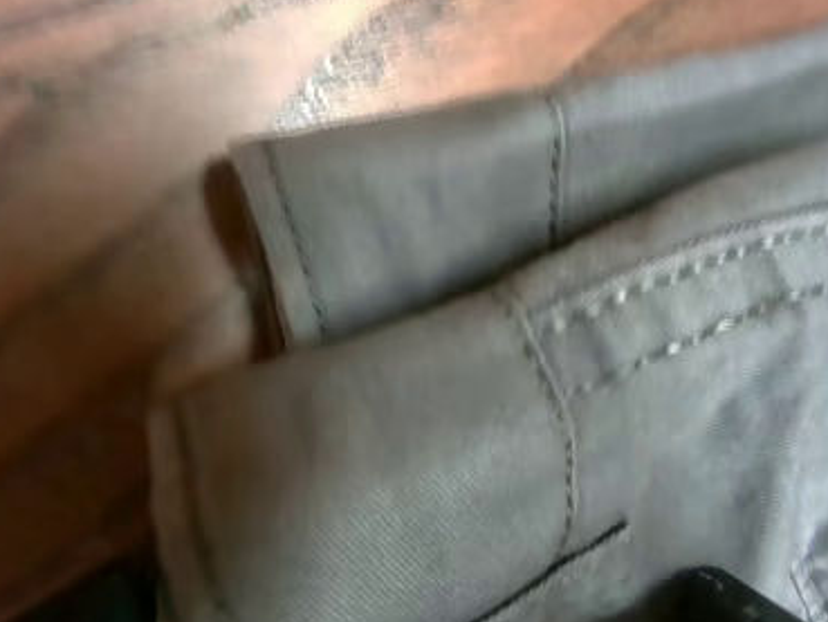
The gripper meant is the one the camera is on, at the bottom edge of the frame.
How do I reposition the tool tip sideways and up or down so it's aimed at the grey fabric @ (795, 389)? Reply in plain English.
Slide 0.056 m right and 0.018 m up.
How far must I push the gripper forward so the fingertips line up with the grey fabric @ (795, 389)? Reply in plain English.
0.023 m along the approach axis.
